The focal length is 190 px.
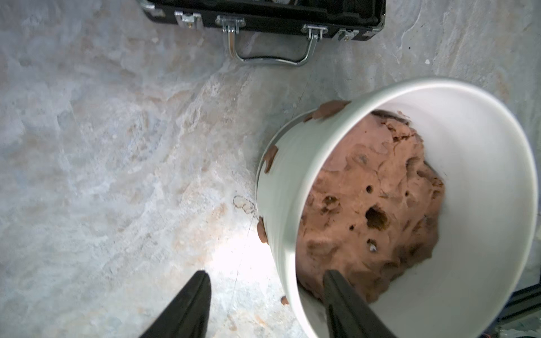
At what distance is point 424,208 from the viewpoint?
19.3cm

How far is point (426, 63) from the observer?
1.004ft

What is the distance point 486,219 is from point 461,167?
46 millimetres

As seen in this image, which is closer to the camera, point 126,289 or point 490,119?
point 490,119

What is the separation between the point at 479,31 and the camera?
318 millimetres

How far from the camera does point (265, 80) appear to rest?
0.262 metres

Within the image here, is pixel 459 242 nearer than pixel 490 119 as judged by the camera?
No

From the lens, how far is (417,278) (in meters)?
0.196

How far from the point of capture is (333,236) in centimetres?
17.8

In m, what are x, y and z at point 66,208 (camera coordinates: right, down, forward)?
(-0.251, 0.044, 0.235)

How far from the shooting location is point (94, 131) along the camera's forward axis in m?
0.232

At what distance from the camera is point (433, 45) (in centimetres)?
30.5

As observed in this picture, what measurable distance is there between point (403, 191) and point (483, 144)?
66mm

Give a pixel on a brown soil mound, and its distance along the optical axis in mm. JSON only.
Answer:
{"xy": [374, 199], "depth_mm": 182}

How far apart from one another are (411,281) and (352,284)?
66 millimetres

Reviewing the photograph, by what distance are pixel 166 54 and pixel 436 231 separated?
363mm

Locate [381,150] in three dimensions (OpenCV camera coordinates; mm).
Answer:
(107, -18, 179)

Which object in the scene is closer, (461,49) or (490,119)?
(490,119)
